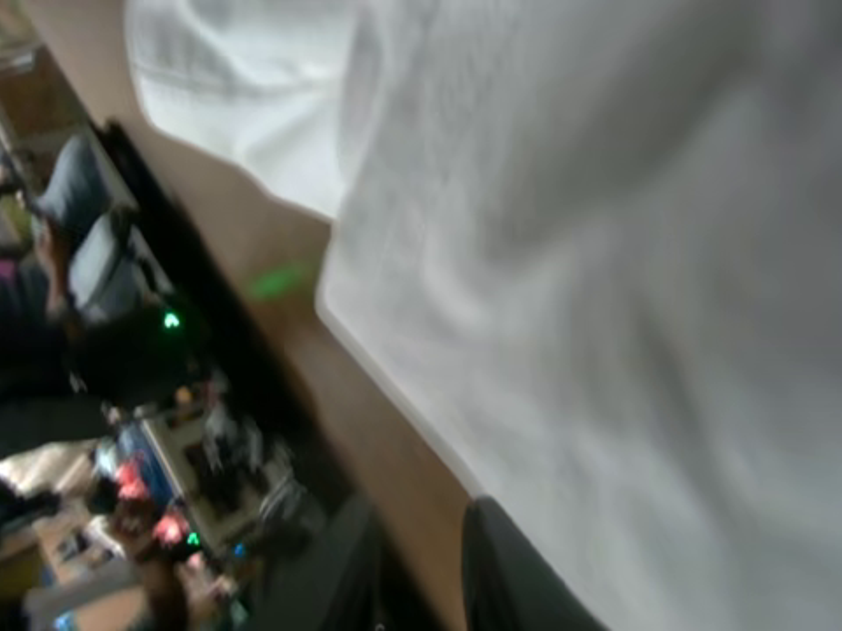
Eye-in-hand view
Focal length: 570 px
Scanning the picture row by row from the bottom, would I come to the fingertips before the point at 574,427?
yes
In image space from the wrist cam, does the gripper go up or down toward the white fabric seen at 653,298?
up
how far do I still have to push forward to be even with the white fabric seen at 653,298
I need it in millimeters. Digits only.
37
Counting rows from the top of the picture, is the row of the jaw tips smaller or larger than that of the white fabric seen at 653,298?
larger
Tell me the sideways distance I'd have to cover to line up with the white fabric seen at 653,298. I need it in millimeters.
right 48
